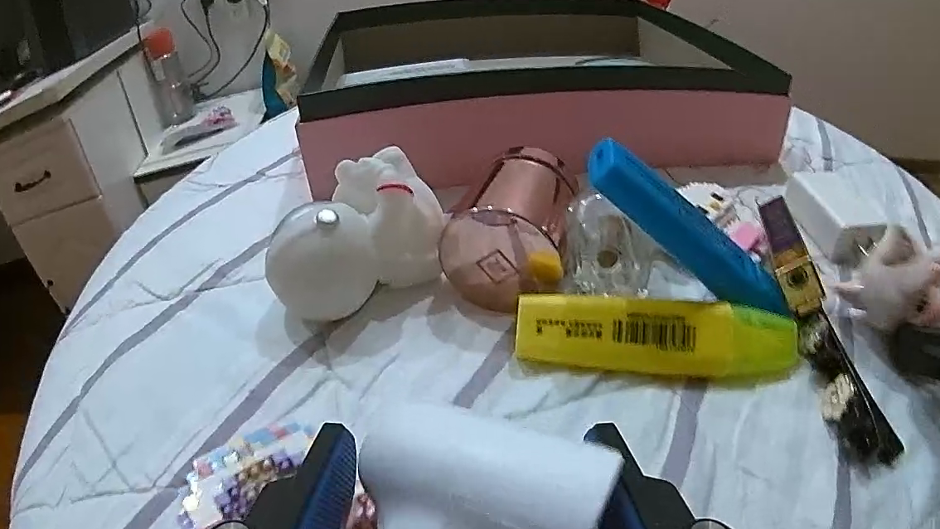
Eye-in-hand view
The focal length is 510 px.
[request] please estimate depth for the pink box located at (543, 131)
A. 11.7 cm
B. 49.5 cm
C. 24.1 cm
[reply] C.
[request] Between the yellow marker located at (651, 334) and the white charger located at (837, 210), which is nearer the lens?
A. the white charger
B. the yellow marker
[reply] B.
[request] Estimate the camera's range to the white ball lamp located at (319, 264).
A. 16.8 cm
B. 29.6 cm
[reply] A.
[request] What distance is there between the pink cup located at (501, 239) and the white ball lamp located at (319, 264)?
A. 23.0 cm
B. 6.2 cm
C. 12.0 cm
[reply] B.
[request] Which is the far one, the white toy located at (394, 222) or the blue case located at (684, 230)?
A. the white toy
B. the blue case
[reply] A.
